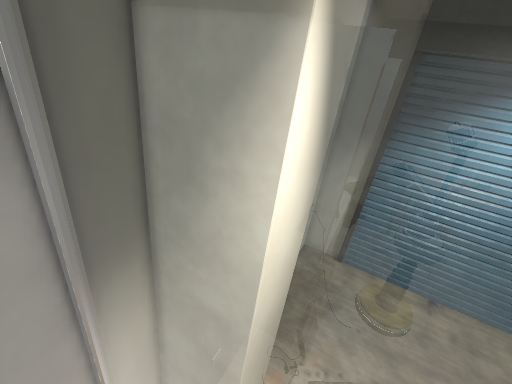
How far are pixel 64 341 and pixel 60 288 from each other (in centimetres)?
14.2

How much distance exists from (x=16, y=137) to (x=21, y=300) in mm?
280

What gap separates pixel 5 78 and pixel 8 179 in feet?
0.450

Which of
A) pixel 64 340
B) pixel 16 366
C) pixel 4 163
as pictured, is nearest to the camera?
pixel 4 163

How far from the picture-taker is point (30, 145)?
35.5 centimetres

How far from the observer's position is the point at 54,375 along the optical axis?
0.541 m

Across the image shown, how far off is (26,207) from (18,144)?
100 millimetres

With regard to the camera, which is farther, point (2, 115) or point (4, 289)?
point (4, 289)

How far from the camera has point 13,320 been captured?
431 millimetres

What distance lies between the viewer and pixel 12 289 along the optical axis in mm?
414

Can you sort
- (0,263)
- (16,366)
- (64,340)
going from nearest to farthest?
(0,263), (16,366), (64,340)

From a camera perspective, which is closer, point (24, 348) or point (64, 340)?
point (24, 348)

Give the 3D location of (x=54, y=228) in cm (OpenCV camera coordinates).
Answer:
(-33.7, 6.1, 42.3)

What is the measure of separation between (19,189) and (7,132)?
8.5 cm

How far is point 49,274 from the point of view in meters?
0.460

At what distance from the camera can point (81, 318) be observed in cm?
53.2

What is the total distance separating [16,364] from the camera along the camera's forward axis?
0.461 metres

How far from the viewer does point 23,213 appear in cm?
39.2

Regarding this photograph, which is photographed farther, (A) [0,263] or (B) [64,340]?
(B) [64,340]

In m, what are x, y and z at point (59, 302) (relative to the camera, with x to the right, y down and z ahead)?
(-0.385, 0.216, 0.495)

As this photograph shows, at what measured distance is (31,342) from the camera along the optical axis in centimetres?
47.2

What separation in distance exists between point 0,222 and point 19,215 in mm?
23

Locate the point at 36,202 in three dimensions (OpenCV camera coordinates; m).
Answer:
(-0.349, 0.017, 0.403)
